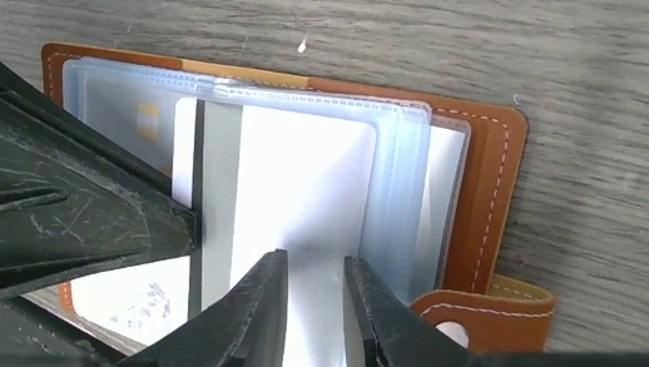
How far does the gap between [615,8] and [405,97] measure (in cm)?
5.0

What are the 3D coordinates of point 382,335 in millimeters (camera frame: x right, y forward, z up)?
(10, 88, -25)

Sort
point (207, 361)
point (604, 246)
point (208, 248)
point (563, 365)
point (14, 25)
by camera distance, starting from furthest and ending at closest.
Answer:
1. point (14, 25)
2. point (208, 248)
3. point (604, 246)
4. point (207, 361)
5. point (563, 365)

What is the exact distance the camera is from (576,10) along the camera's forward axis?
0.395ft

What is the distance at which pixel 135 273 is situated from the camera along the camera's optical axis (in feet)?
0.588

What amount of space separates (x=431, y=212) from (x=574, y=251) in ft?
0.114

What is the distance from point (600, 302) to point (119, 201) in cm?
12.1

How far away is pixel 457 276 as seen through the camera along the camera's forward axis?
13.9 centimetres

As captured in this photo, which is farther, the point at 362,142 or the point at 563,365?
the point at 362,142

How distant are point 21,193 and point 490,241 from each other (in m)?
0.118

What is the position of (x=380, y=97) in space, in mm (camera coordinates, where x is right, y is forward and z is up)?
(15, 144, 23)

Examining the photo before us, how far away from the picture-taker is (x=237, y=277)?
164mm

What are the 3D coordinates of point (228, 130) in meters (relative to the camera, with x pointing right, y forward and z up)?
(-0.028, 0.157, 0.015)

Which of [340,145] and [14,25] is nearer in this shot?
[340,145]

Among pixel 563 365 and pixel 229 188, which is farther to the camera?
pixel 229 188

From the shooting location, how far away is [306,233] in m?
0.153

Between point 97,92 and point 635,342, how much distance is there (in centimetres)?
17.1

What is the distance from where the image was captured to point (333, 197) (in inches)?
5.83

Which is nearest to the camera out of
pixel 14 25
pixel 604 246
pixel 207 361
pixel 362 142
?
pixel 207 361

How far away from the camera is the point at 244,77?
163 millimetres

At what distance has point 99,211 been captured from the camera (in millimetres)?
140

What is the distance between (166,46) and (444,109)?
97mm

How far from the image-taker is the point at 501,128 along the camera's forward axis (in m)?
0.129
